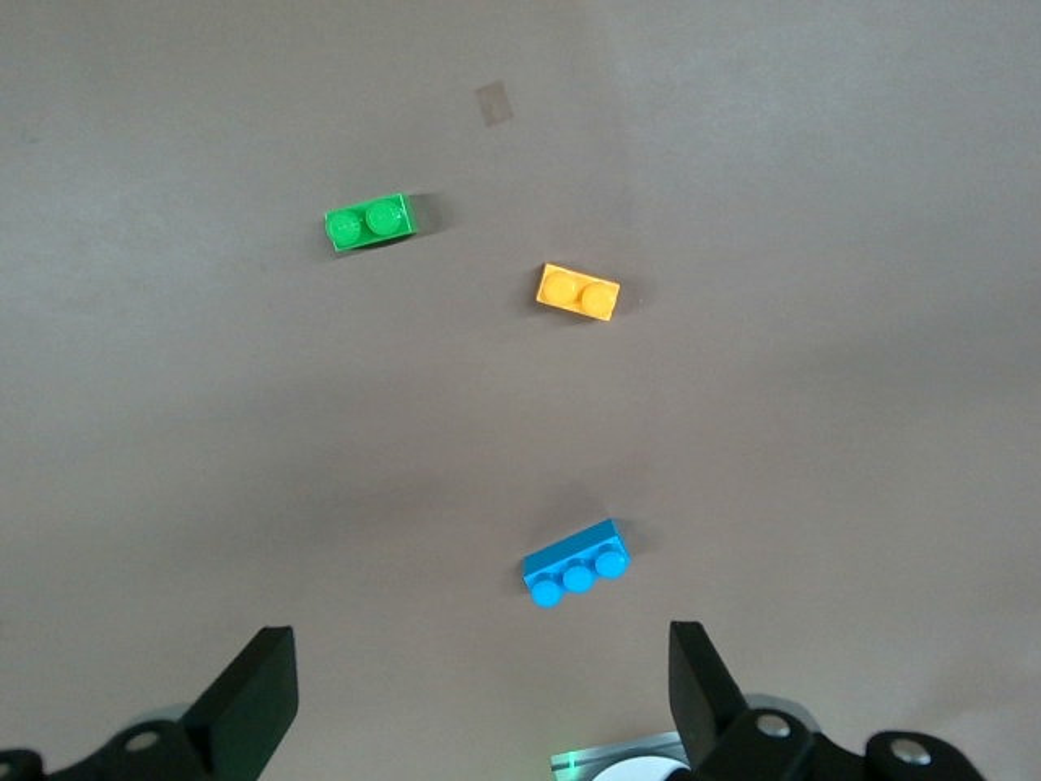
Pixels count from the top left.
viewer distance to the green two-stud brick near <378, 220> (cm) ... 47.3
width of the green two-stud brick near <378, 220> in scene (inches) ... 1.2
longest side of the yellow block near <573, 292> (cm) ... 5.9
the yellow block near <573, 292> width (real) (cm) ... 3.1
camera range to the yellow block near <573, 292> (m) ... 0.501
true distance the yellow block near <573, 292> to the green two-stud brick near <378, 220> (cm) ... 15.9
